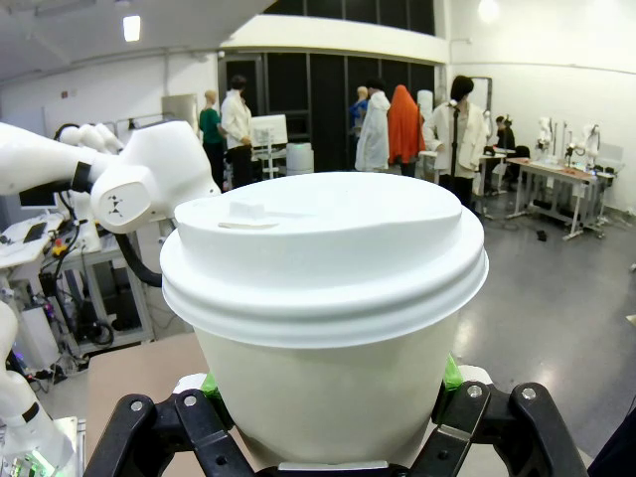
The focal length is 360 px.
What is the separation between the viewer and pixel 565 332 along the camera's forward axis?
2170 mm

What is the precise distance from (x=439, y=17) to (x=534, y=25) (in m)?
2.432

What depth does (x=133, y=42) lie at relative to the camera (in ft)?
13.404

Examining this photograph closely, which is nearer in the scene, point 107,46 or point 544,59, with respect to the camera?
point 107,46

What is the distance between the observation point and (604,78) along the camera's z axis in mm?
4026

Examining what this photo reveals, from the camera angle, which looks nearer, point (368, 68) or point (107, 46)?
point (107, 46)

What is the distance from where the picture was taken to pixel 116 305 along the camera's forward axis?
225.7 centimetres

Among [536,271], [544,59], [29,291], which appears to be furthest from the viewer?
[544,59]

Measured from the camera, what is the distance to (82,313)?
195.5cm

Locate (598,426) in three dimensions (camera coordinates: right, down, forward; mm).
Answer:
(1496, 963, 1326)

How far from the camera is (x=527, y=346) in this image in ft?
6.916

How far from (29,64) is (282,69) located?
14.079 ft

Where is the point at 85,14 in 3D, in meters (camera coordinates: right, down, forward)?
(-2.306, -2.302, 2.513)

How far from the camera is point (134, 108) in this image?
519.9 centimetres

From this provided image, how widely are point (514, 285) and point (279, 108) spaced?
194.46 inches

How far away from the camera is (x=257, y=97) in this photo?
19.983 ft

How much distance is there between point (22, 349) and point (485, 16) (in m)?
8.489

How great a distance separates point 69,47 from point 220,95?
9.418 feet

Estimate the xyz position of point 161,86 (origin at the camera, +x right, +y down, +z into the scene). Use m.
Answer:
(-2.633, -2.677, 5.299)

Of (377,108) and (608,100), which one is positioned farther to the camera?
(608,100)

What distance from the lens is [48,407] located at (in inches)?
62.42

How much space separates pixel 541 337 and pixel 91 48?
606.2cm

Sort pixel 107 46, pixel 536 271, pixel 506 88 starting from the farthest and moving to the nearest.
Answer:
1. pixel 506 88
2. pixel 107 46
3. pixel 536 271
